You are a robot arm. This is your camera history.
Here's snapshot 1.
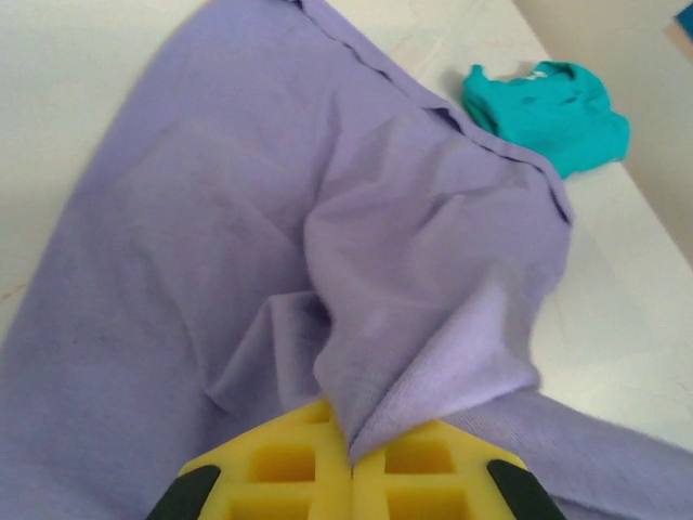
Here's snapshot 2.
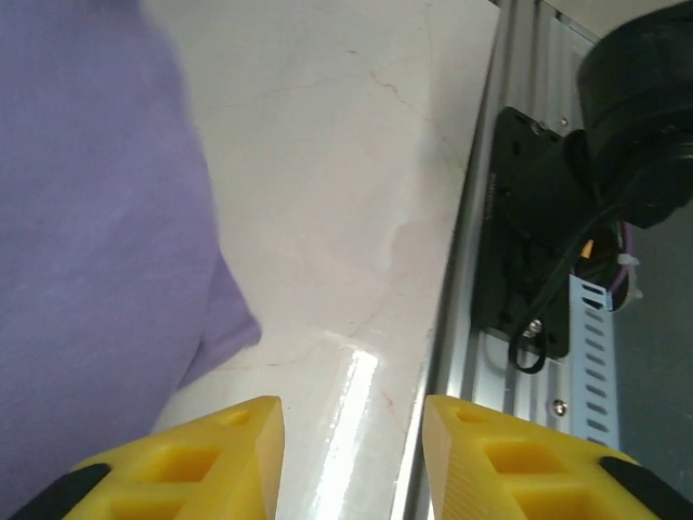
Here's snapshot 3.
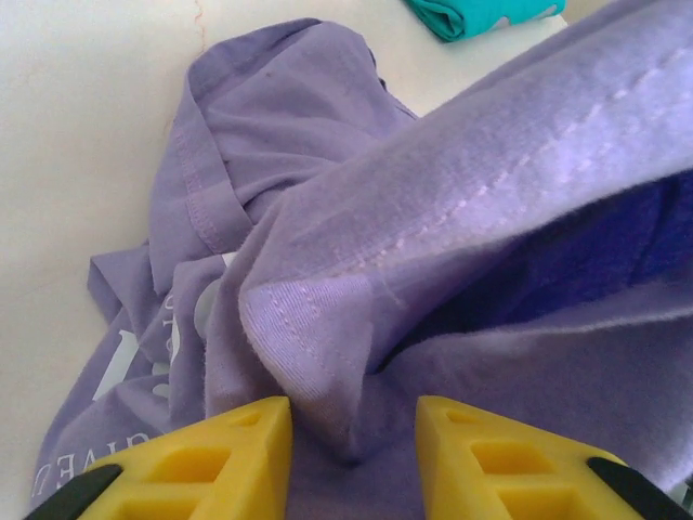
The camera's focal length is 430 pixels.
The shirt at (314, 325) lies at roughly 3 inches from the camera.
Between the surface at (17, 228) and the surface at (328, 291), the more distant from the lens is the surface at (17, 228).
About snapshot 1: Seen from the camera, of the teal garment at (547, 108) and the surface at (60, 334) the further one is the teal garment at (547, 108).
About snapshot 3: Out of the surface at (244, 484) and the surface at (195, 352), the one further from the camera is the surface at (195, 352).
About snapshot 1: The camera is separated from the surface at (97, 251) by 10 inches.
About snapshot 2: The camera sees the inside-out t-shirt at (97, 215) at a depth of 8 inches.
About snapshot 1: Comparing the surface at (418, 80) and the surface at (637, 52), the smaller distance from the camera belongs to the surface at (418, 80).
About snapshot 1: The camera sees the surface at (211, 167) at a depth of 12 inches.
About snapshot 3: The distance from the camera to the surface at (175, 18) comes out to 12 inches.
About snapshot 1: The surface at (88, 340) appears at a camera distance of 9 inches.
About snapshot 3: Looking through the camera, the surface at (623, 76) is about 2 inches away.
